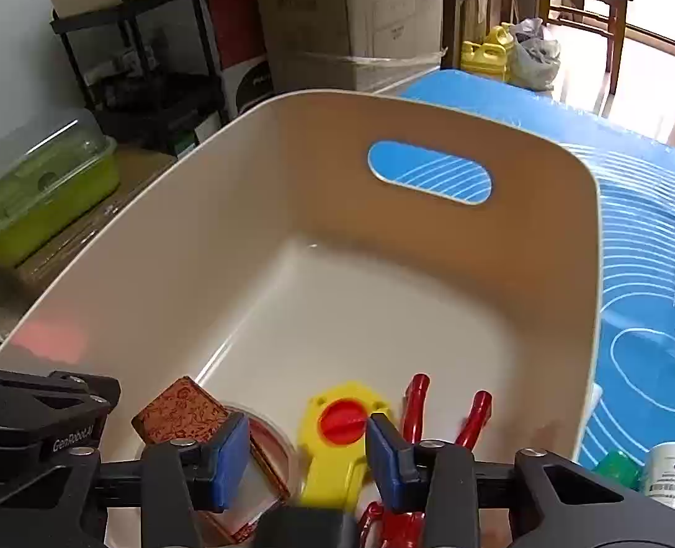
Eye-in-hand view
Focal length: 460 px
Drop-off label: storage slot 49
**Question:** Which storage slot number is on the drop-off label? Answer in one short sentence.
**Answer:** The label gives storage slot 49.

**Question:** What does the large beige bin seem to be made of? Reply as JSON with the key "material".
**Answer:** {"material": "plastic"}

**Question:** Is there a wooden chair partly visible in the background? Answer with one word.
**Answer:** Yes

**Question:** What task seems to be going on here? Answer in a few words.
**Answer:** Sorting items in a bin

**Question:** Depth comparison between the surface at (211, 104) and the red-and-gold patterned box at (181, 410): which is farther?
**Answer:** the surface at (211, 104)

